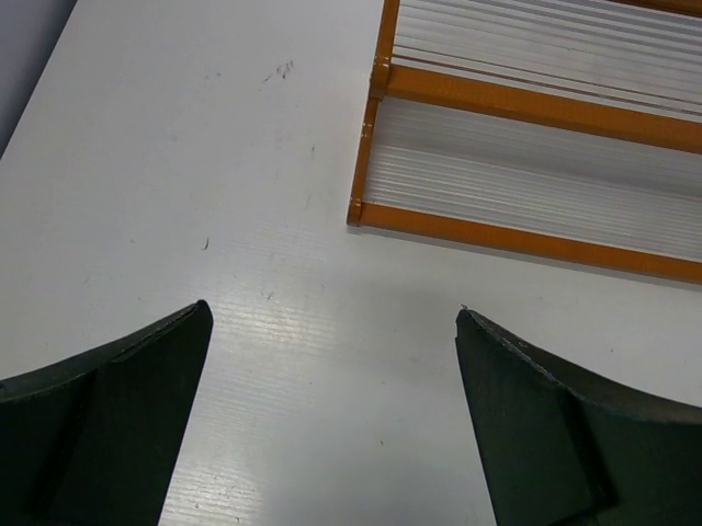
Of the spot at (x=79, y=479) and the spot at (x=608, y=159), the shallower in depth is the spot at (x=79, y=479).
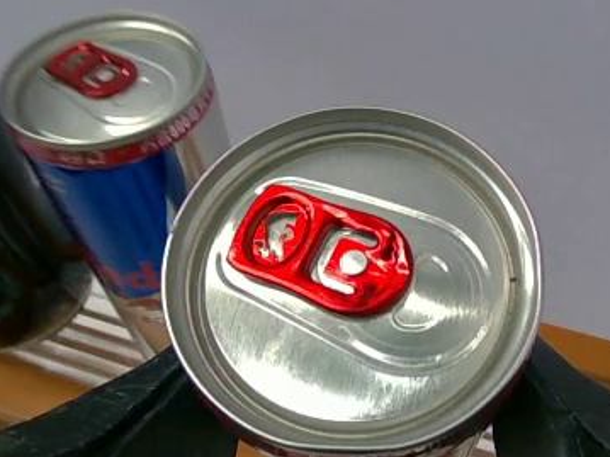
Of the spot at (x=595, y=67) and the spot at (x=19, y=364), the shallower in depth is the spot at (x=19, y=364).
